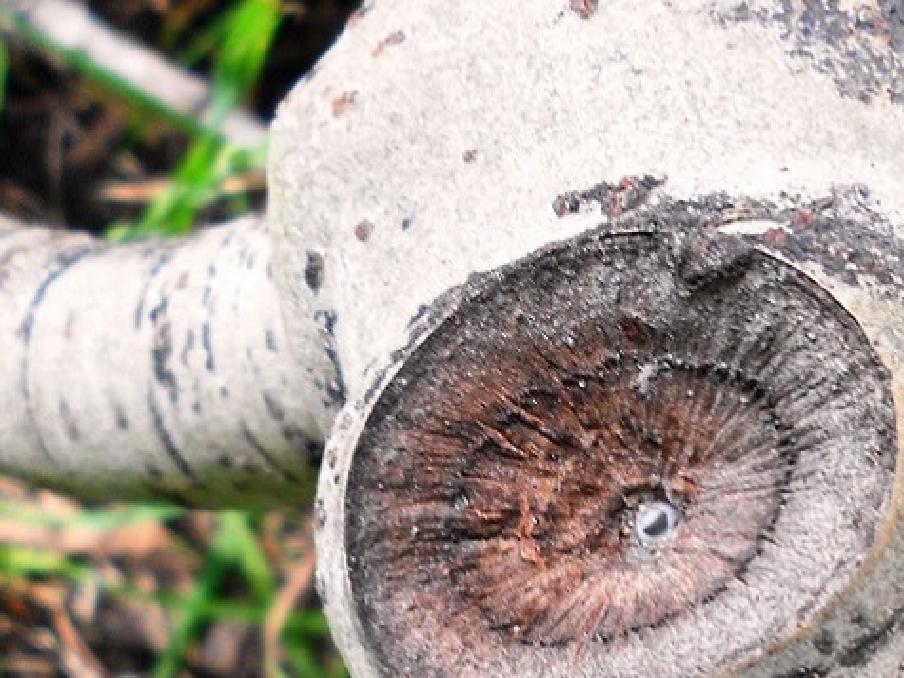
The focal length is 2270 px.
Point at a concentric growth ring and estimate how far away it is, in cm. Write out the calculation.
Position in the image: (613, 475)
Endpoints: (362, 612), (870, 343)
Size in pixels = sqrt((870 - 362)^2 + (612 - 343)^2) = 575 px
Physical size ≈ 2.7 cm
Depth = focal length * physical size / size in pixels = 2270 * 2.7 / 575 = 10.7 cm
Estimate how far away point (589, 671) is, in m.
0.107
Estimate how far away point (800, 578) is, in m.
0.105
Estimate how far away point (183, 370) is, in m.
0.135
